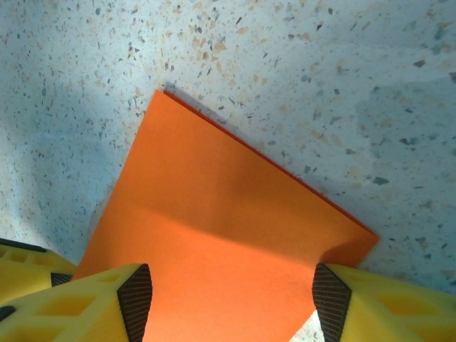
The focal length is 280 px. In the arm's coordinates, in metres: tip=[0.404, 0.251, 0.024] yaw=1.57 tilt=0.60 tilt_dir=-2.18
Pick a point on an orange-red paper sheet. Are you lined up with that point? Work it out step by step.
Orange-red paper sheet: pixel (231, 235)
Where the gripper would land if it went straight down: (249, 262)
Error right in the picture ~ -0.007 m
Error up in the picture ~ 0.010 m
Picture right, in the arm's axes = (cos(yaw), sin(yaw)) = (cos(1.57), sin(1.57)) = (0.001, 1.000)
Picture up, in the arm's axes = (-sin(yaw), cos(yaw)) = (-1.000, 0.001)
Move = error right * picture right + error up * picture up = -0.007 * (0.001, 1.000) + 0.010 * (-1.000, 0.001) = (-0.010, -0.007) m
Goal = tip + move = (0.404, 0.251) + (-0.010, -0.007) = (0.394, 0.244) m
Length of the move = sqrt((-0.010)**2 + (-0.007)**2) = 0.012 m
Lined up (within 0.02 m)? 0.012 < 0.02, so yes
